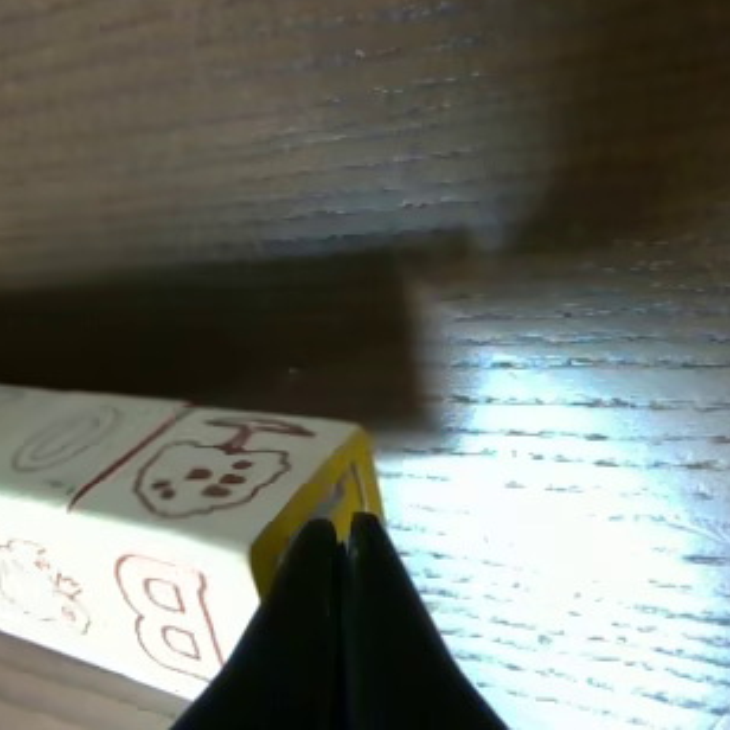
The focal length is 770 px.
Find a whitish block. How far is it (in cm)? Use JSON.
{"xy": [77, 515], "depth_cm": 10.0}
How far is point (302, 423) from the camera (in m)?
0.112
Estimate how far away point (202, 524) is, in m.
0.093
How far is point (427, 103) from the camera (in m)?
0.116
